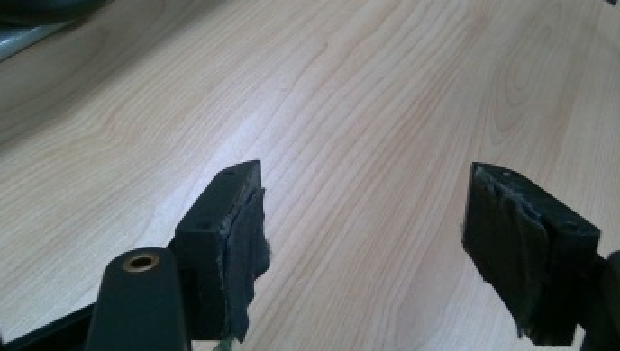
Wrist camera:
Q1. How far is the spot at pixel (x=125, y=272) located from the spot at pixel (x=231, y=74), in cm? Roughly is fine. Answer in a sentence.
A1. The distance from the spot at pixel (x=125, y=272) to the spot at pixel (x=231, y=74) is 18cm.

Q2. Are the camera and the spot at pixel (x=121, y=98) separated by more than 40cm? (Y/N)
A2. N

Q3. Find the distance between the spot at pixel (x=561, y=290) and the camera. In cm, please. Roughly is fine. Answer in a sentence.
A3. The distance between the lens and the spot at pixel (x=561, y=290) is 7cm.

Q4. ok so the spot at pixel (x=60, y=335) and the spot at pixel (x=11, y=135), which one is further away from the camera in this shot
Answer in a sentence.
A4. Out of the spot at pixel (x=60, y=335) and the spot at pixel (x=11, y=135), the one further from the camera is the spot at pixel (x=11, y=135).

Q5. Which is at less depth: the spot at pixel (x=487, y=78) or the spot at pixel (x=125, y=272)? Answer in a sentence.
A5. Between the spot at pixel (x=487, y=78) and the spot at pixel (x=125, y=272), the lens is nearest to the spot at pixel (x=125, y=272).

